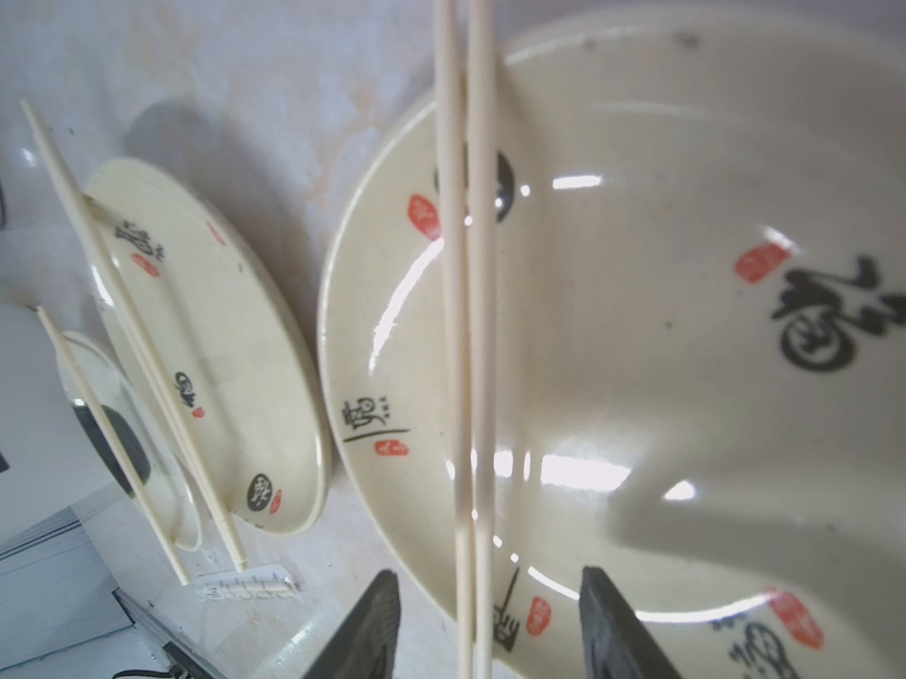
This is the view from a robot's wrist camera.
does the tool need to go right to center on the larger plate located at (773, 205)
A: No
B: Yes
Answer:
B
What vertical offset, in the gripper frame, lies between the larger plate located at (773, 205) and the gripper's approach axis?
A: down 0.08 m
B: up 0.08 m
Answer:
B
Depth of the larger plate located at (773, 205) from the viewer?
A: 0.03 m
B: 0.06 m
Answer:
B
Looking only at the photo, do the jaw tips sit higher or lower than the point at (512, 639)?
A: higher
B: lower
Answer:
A
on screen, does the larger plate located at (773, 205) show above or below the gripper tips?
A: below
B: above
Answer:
B
